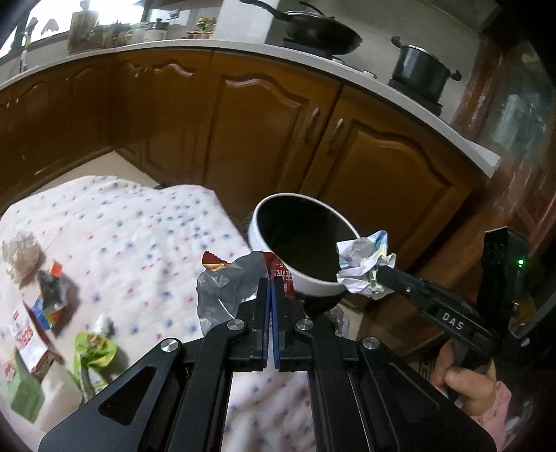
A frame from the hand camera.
Q: Work out which of the point at <232, 178> and the point at <266, 216> is closer to the camera.
A: point at <266, 216>
Q: Say how far the point at <262, 205> is from the point at <107, 168>. In cm, please. Number only.
A: 133.2
Q: Does the point at <262, 205> or the point at <269, 367> sit farther from the camera?
A: point at <262, 205>
Q: Depth reading at the point at <265, 343>? In cm, please. Number only.
A: 7.3
Q: Estimate how far the point at <305, 49> lies from the point at <232, 178> in the physical scene. In cm, please. Number only.
A: 58.6
